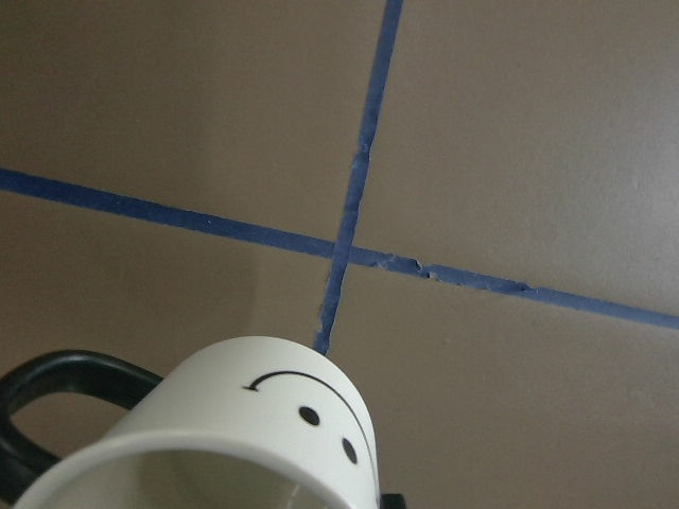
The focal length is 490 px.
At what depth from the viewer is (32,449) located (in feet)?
0.39

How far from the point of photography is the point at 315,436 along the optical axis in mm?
121

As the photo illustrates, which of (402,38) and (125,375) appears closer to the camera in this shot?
(125,375)

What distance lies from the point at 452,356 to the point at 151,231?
7.57 inches

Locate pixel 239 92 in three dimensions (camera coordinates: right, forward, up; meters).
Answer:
(-0.052, 0.256, 0.085)

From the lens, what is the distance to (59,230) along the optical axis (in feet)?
0.78

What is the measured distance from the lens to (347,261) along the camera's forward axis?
282 mm

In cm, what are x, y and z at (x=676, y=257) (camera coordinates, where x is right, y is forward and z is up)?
(24.7, 35.9, 0.0)

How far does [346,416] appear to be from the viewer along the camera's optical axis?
14.8 cm

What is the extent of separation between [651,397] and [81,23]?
1.428 feet

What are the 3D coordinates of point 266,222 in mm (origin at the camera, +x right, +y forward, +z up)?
(-39, 267, 19)

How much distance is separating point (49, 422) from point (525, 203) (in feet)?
0.97

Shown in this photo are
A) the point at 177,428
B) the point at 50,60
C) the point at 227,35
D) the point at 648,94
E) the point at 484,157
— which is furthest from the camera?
the point at 648,94

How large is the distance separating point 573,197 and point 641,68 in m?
0.10

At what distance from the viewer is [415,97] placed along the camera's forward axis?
28.6cm

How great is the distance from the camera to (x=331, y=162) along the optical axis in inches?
10.81

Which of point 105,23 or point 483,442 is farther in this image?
point 483,442

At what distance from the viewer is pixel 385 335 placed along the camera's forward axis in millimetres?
294

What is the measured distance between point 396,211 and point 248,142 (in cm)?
9.3

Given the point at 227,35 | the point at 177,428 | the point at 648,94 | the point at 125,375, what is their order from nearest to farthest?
the point at 177,428 → the point at 125,375 → the point at 227,35 → the point at 648,94

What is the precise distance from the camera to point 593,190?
1.085ft

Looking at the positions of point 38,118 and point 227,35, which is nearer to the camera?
point 38,118

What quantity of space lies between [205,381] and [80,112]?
0.564 feet
